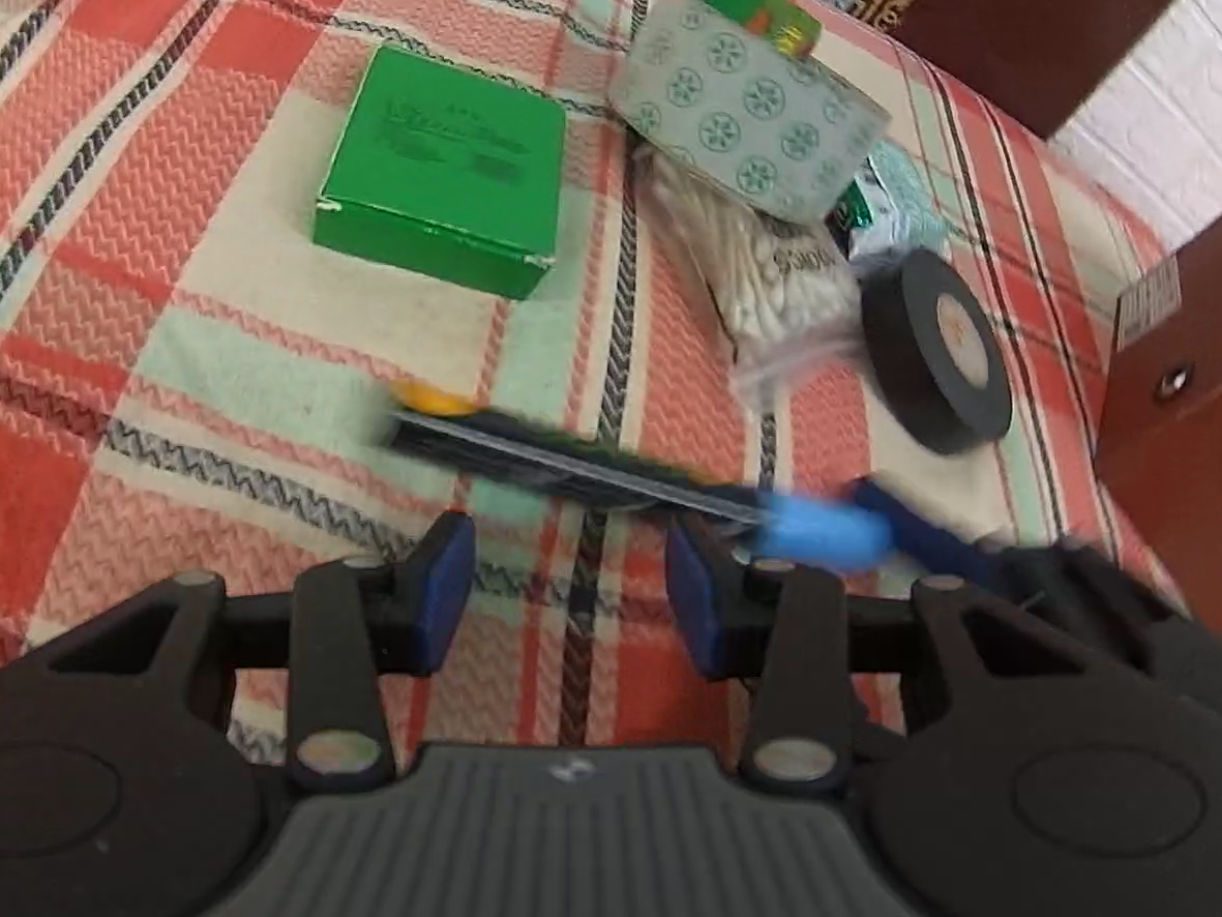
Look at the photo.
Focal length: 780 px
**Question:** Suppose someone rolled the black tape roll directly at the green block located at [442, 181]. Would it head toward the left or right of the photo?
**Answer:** left

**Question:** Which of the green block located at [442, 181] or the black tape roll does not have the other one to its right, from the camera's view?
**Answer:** the black tape roll

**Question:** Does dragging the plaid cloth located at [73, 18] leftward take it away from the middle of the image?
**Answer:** yes

